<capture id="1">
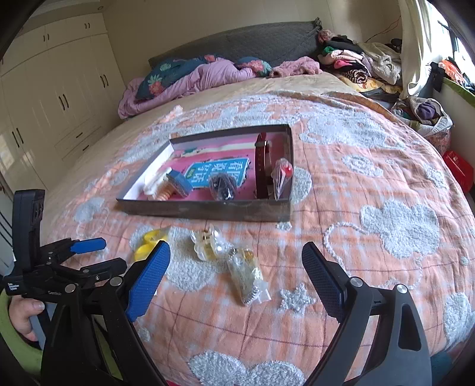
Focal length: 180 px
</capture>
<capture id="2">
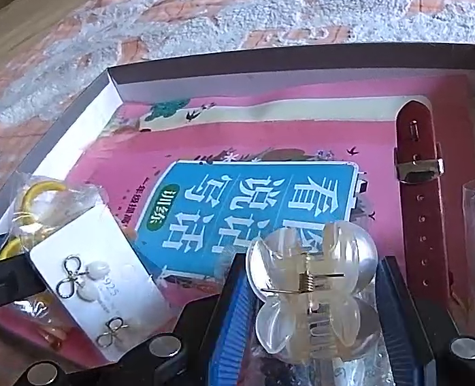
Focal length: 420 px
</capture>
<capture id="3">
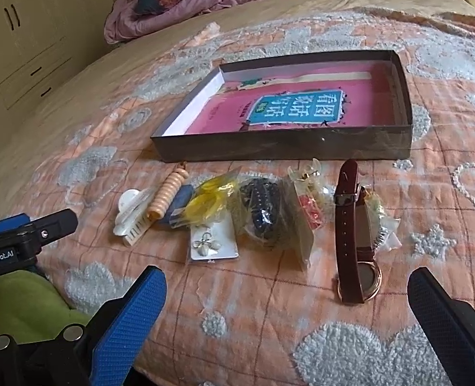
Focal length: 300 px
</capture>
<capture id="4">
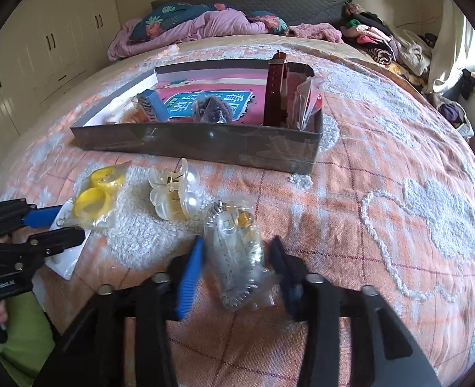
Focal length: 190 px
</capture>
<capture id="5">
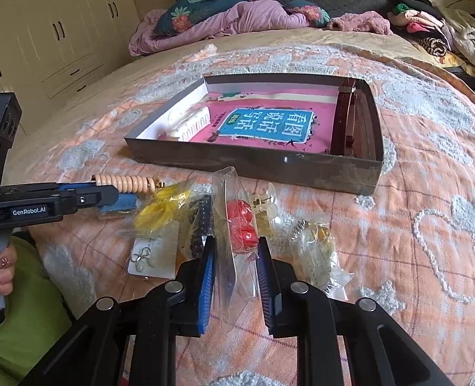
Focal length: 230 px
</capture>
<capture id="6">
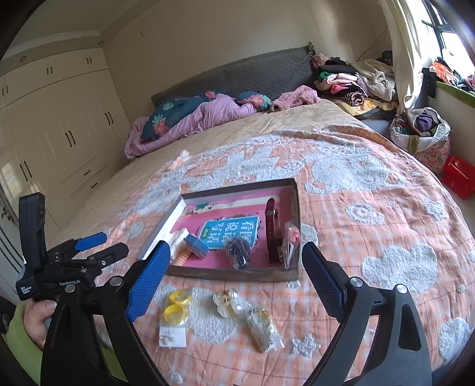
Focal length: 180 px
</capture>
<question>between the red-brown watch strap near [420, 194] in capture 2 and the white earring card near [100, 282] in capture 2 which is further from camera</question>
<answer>the white earring card</answer>
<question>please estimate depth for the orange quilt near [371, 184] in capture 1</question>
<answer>22.3 cm</answer>
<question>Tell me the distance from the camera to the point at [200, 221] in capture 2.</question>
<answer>22.9 cm</answer>
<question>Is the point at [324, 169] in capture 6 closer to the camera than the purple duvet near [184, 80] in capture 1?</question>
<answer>yes</answer>
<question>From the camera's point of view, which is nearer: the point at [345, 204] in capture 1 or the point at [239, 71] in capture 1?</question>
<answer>the point at [345, 204] in capture 1</answer>
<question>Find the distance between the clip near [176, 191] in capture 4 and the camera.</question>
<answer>13.0 cm</answer>
